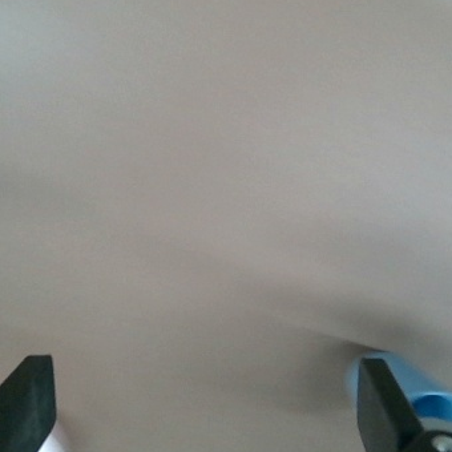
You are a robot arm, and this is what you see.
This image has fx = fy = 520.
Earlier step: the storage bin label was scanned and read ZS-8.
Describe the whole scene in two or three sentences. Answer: The view is mostly a plain, greyish surface with soft shadows and light patches. Two dark gripper fingers show at the bottom corners, with a light blue, rounded, hollow-looking object by the right one. A small part of something pale shows beside the left finger.
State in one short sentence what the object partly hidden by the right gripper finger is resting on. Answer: The light blue, rounded object is resting on a plain greyish surface.
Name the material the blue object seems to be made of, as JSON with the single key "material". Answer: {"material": "plastic"}
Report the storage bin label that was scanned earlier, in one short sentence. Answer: The scanned storage bin label was ZS-8.
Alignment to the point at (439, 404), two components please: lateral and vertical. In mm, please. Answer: Right by 167 mm; down by 123 mm
